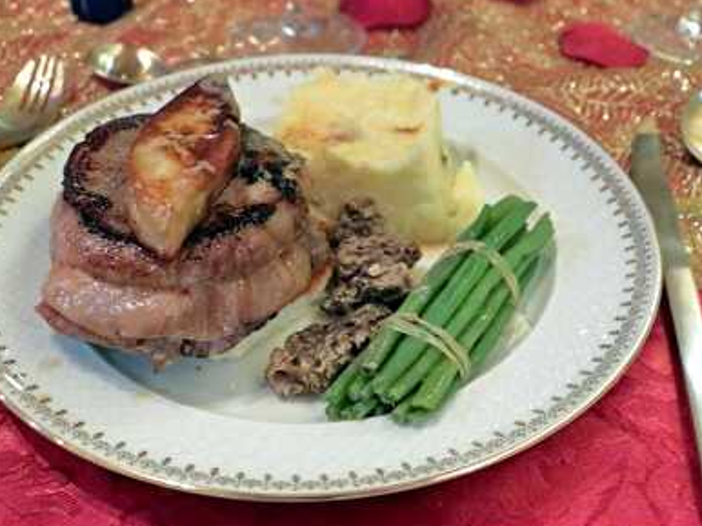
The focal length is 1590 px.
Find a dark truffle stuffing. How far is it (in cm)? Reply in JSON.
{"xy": [320, 352], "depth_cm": 58.0}
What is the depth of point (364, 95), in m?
0.69
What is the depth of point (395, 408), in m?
0.55
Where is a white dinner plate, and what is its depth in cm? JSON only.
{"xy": [233, 394], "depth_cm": 58.6}
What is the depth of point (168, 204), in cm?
55.5
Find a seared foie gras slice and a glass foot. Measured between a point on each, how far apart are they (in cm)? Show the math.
Seared foie gras slice: at (182, 164), depth ≈ 57.1 cm
Glass foot: at (297, 35), depth ≈ 84.3 cm
Gap in the image plane ≈ 8.6 cm
Depth gap = 84.3 − 57.1 = 27.2 cm
Distance = √(gap in the image plane² + depth gap²) = √(8.6² + 27.2²) = 28.5 cm
